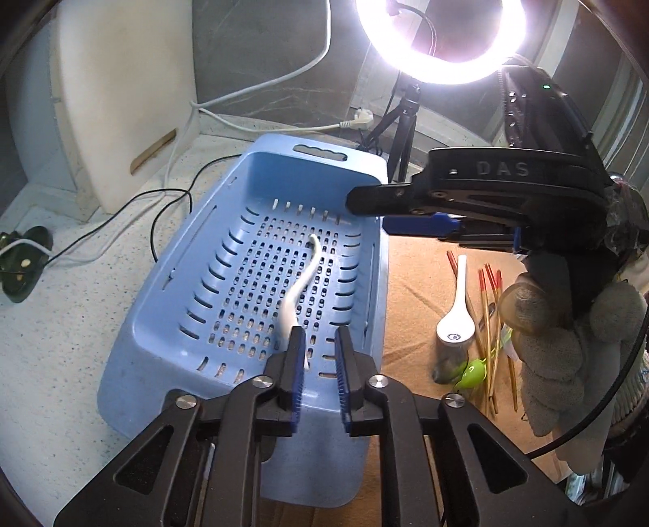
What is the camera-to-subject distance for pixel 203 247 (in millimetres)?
226

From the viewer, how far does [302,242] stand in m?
0.30

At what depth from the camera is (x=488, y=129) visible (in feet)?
1.48

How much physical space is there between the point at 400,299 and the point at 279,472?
0.20 m

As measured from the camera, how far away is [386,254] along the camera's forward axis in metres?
0.21

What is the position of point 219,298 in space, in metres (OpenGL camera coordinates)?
(-0.103, -0.029, -0.240)

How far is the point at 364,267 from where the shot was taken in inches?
9.78

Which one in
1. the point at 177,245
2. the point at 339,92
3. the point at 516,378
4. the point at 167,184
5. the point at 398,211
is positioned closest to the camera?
the point at 398,211

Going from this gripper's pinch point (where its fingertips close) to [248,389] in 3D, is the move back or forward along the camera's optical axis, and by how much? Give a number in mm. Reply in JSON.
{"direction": "back", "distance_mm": 57}

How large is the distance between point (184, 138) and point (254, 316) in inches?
14.94

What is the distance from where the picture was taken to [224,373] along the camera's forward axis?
0.20m

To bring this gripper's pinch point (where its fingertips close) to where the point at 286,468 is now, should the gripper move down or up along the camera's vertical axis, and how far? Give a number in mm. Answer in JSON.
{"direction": "down", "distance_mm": 76}

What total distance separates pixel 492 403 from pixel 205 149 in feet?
1.93

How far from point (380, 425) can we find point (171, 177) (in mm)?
426

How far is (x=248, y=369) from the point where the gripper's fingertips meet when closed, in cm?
11.1

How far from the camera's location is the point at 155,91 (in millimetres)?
251

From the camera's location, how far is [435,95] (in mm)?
424

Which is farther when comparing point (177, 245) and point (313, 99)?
point (313, 99)

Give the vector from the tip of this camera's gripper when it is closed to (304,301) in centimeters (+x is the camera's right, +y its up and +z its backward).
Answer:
(-1.6, 0.2, -12.4)

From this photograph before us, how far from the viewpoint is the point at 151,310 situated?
0.16m

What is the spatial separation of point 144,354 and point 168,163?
0.34 meters

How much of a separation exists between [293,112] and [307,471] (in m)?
0.50

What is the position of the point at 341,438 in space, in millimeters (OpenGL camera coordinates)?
(12, -98, -121)

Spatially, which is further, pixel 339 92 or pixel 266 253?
pixel 339 92

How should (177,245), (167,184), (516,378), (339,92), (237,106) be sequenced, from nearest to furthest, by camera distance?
(177,245) < (516,378) < (167,184) < (339,92) < (237,106)

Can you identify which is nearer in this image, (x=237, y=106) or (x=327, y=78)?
(x=327, y=78)

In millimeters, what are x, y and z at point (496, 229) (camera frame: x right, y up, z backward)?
(120, 28, -137)
